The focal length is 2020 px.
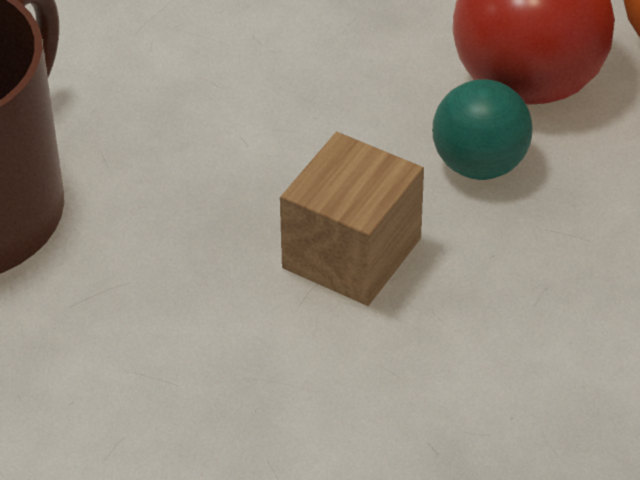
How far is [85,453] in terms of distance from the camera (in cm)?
77.4

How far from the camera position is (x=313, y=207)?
31.58 inches

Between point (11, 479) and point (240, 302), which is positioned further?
point (240, 302)

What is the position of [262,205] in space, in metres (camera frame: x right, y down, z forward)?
(-0.025, -0.015, 0.863)

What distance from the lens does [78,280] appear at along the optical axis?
83.4 centimetres

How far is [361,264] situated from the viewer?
31.77 inches

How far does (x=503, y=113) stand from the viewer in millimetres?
844

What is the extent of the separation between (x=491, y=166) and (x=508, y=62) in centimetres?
4.9

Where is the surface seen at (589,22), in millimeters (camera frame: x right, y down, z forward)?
(115, -93, 864)

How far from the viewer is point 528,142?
2.806 feet

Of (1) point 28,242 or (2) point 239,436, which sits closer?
(2) point 239,436

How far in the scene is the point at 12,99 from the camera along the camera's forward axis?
0.78 meters

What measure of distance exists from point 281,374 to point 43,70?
154mm

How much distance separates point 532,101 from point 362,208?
0.398ft

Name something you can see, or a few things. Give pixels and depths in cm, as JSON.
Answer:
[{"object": "block", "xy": [351, 217], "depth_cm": 79.8}]

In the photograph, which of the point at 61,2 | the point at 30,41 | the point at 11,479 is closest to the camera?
the point at 11,479

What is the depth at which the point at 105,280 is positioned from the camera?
83.4 cm

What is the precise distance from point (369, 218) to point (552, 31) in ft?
0.42
